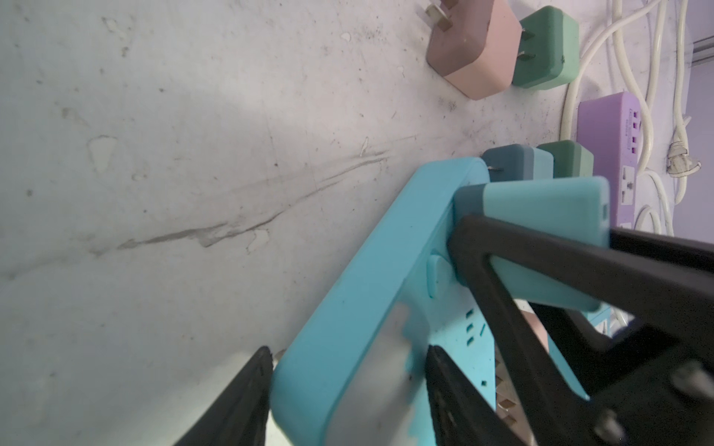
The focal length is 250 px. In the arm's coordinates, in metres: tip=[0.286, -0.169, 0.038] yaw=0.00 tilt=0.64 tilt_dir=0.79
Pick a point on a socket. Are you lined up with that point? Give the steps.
Socket: pixel (367, 289)
Going straight down, the gripper lands at: (350, 364)
Offset right in the image ≈ 0.006 m
Offset up in the image ≈ 0.027 m
Image right, in the arm's axes = (cos(yaw), sin(yaw)) = (cos(0.00), sin(0.00)) = (1.000, 0.000)
Image up, in the arm's axes = (-sin(yaw), cos(yaw)) = (0.000, 1.000)
Move = offset right × image right + offset up × image up = 0.006 × (1.000, 0.000) + 0.027 × (0.000, 1.000) = (0.006, 0.027) m
Goal = tip + move = (0.286, -0.169) + (0.006, 0.027) = (0.292, -0.142) m
Length of the move = √(0.006² + 0.027²) = 0.028 m
Lined up (within 0.02 m)? 0.028 ≥ 0.02, so no
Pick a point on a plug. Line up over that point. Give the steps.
Plug: pixel (541, 220)
Going straight down, the gripper lands at: (350, 364)
Offset right in the image ≈ 0.053 m
Offset up in the image ≈ 0.051 m
Image right, in the arm's axes = (cos(yaw), sin(yaw)) = (cos(0.00), sin(0.00)) = (1.000, 0.000)
Image up, in the arm's axes = (-sin(yaw), cos(yaw)) = (0.000, 1.000)
Move = offset right × image right + offset up × image up = 0.053 × (1.000, 0.000) + 0.051 × (0.000, 1.000) = (0.053, 0.051) m
Goal = tip + move = (0.286, -0.169) + (0.053, 0.051) = (0.339, -0.118) m
Length of the move = √(0.053² + 0.051²) = 0.074 m
Already lined up (within 0.02 m)? 0.074 ≥ 0.02, so no
